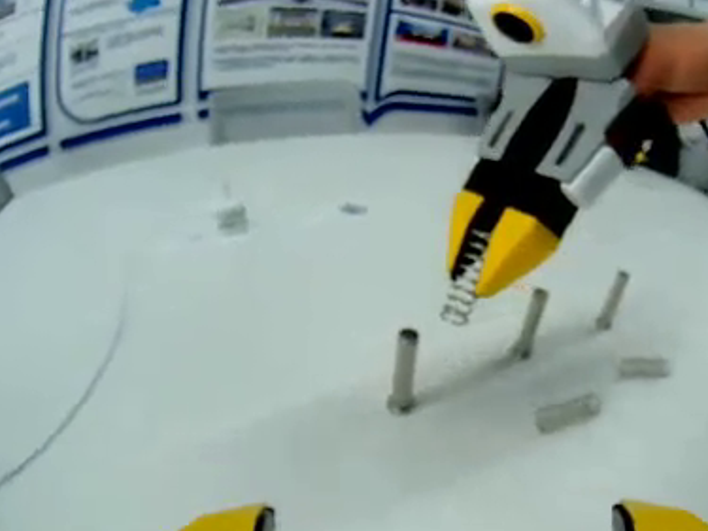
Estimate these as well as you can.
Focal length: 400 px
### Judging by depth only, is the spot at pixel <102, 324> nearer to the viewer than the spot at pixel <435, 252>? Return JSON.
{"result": true}

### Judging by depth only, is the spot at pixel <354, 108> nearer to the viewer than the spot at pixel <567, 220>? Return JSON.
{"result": false}

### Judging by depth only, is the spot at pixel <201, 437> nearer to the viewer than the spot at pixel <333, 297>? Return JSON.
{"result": true}

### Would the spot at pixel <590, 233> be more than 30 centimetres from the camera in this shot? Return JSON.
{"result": true}

